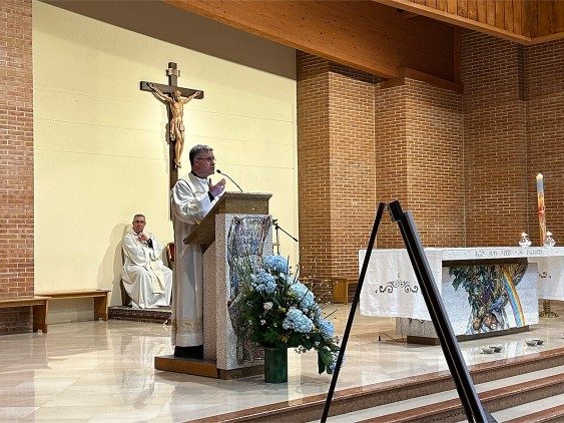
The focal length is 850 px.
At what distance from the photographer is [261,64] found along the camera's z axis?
43.1 ft

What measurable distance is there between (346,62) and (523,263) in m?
5.04

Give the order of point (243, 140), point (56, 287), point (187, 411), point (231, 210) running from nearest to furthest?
point (187, 411) → point (231, 210) → point (56, 287) → point (243, 140)

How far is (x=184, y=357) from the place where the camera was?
622cm

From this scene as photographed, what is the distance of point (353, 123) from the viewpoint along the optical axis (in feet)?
44.7

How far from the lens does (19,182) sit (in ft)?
31.2

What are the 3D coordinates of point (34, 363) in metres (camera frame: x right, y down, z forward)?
(-2.02, 1.24, 6.91)

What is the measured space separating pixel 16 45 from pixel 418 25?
714 cm

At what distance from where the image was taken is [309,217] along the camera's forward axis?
13480mm

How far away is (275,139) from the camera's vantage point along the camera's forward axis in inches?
524

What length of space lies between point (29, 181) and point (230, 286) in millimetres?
4687

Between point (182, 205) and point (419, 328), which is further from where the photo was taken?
point (419, 328)

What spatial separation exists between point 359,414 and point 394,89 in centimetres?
921

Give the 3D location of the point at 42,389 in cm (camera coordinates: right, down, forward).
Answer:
(-159, 118, 563)

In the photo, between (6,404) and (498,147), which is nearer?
(6,404)

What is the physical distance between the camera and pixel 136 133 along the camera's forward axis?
11.5m

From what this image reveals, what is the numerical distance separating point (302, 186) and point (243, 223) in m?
7.80

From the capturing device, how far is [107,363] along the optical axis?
22.4 feet

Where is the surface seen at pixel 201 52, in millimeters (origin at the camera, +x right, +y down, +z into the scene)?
(-1157, -2292, 12307)

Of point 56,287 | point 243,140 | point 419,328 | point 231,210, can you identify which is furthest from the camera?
point 243,140

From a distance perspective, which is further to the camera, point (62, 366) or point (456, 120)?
point (456, 120)

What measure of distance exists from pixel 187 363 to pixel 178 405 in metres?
1.11

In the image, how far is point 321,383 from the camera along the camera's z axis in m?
5.73
